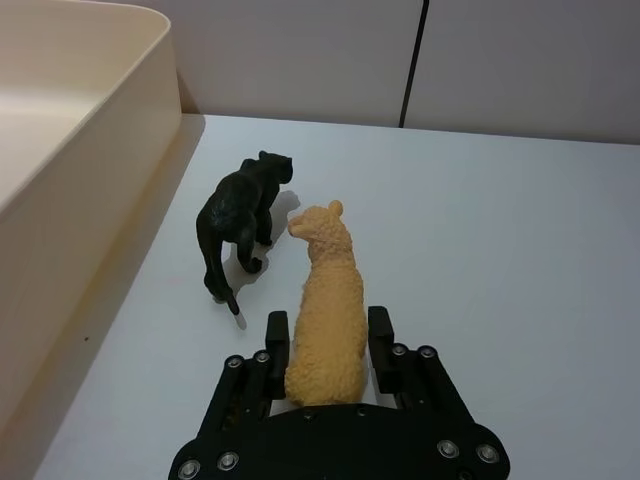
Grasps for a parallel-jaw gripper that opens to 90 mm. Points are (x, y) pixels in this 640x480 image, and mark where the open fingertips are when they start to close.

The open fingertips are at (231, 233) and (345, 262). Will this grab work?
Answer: No

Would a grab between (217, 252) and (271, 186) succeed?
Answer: No

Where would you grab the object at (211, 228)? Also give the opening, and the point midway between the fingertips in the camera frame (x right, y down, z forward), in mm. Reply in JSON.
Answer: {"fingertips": [[195, 210], [295, 236]], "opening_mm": 62, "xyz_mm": [-45, -10, 227]}

